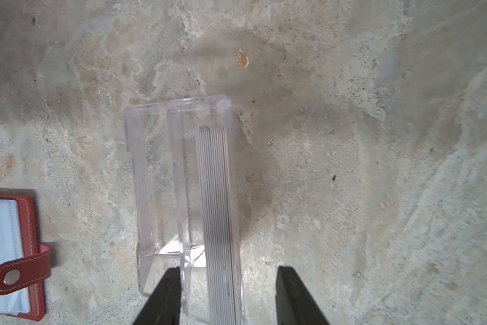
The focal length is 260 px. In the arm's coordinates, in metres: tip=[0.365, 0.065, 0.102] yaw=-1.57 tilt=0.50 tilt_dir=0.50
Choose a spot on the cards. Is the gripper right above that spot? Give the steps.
Cards: pixel (217, 225)
Where the gripper would land: (258, 208)
Gap right in the picture ≈ -0.013 m
Gap up in the picture ≈ 0.006 m (as if seen from straight overhead; perspective puts the point's pixel below the landing spot)
Picture right, in the arm's axes = (cos(yaw), sin(yaw)) = (cos(-1.57), sin(-1.57)) = (0.001, -1.000)
Picture up, in the arm's axes = (-sin(yaw), cos(yaw)) = (1.000, 0.001)
Move = gap right * picture right + gap up * picture up = -0.013 * (0.001, -1.000) + 0.006 * (1.000, 0.001) = (0.006, 0.013) m
Target = tip + move = (0.365, 0.065) + (0.006, 0.013) = (0.371, 0.078) m
Length of the move = sqrt(0.006^2 + 0.013^2) = 0.014 m
Lined up (within 0.02 m)? 0.014 < 0.02, so yes
